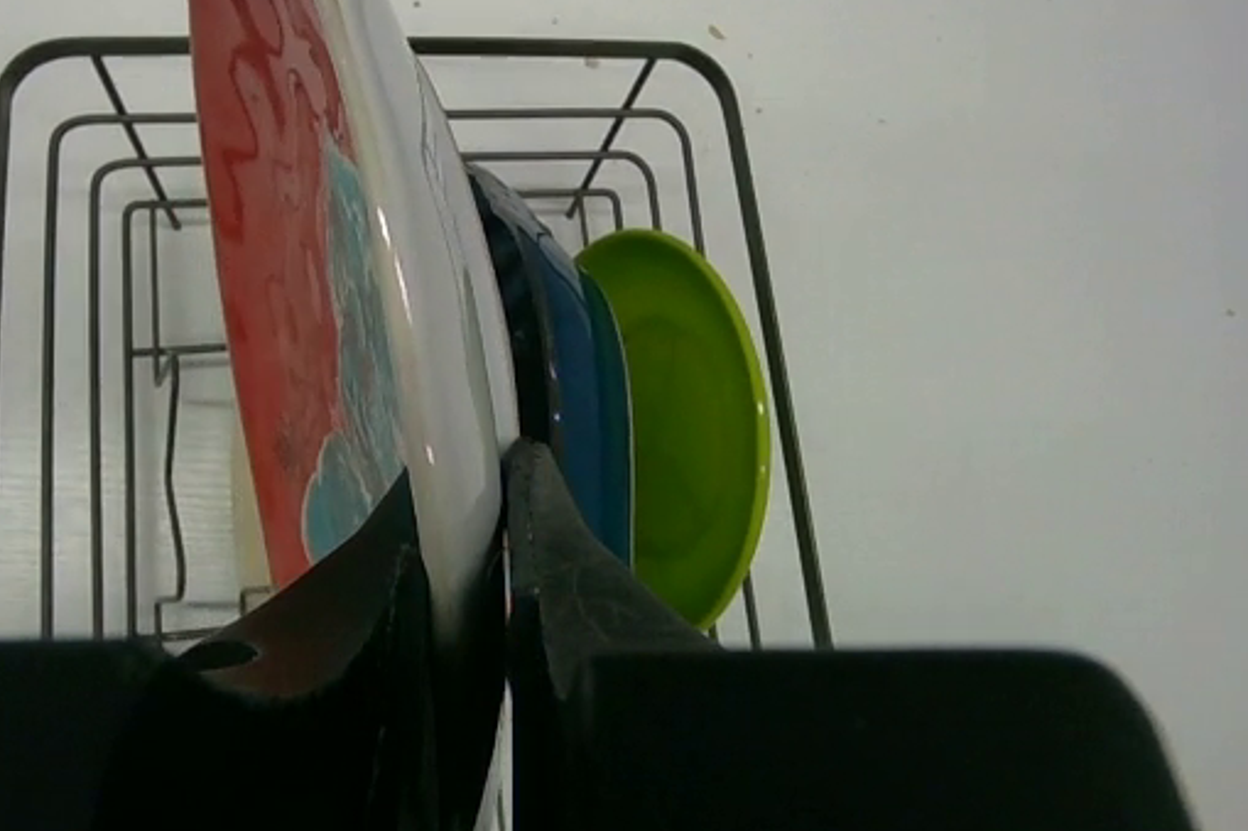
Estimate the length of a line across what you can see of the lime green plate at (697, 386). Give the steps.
Actual span ~ 12.8 cm
Opposite edges: (653, 230), (725, 608)
Apparent span = sqrt((725 - 653)**2 + (608 - 230)**2) = 385 px
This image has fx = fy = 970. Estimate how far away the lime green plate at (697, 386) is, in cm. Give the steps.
Depth = focal length * actual span / apparent span = 970 * 12.8 / 385 = 32.2 cm
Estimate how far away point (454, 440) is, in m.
0.130
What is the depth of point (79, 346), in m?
0.392
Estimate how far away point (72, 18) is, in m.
0.425
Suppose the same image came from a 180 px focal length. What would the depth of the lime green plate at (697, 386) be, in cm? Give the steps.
Depth = focal length * actual span / apparent span = 180 * 12.8 / 385 = 6.0 cm
